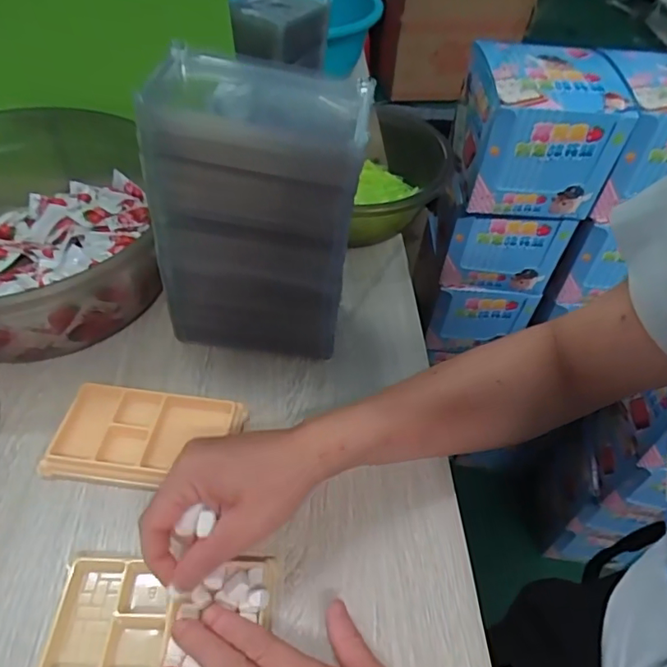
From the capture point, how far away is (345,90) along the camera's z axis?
37.5cm

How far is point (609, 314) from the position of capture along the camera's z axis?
0.335 meters

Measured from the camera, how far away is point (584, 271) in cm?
68.9

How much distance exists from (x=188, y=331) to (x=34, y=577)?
212mm

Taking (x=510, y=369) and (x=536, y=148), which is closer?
(x=510, y=369)

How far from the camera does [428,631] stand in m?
0.342

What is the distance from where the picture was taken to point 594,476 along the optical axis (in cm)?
83.8

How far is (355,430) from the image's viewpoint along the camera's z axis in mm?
342

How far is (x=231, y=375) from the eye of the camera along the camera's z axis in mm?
478

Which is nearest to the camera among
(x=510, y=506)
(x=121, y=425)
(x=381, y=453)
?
(x=381, y=453)

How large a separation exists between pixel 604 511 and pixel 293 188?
766 millimetres

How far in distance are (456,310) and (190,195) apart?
0.490 m

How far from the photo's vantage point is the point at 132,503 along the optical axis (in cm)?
38.9

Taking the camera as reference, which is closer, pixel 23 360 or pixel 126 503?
pixel 126 503

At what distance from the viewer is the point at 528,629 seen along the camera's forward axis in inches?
15.22

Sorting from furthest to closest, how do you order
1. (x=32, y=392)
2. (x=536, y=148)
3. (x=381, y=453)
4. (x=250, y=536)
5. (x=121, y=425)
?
(x=536, y=148), (x=32, y=392), (x=121, y=425), (x=381, y=453), (x=250, y=536)

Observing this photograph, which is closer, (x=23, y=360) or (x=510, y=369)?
(x=510, y=369)

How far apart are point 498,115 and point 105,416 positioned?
0.478 m

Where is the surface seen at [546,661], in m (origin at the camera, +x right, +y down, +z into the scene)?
(0.152, 0.233, 0.379)

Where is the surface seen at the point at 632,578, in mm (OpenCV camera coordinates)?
(199, 163, 355)

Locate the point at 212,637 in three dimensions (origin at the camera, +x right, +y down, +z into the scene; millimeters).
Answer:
(-71, 177, 311)

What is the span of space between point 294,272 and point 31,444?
25.0 cm

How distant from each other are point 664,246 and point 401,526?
0.246m
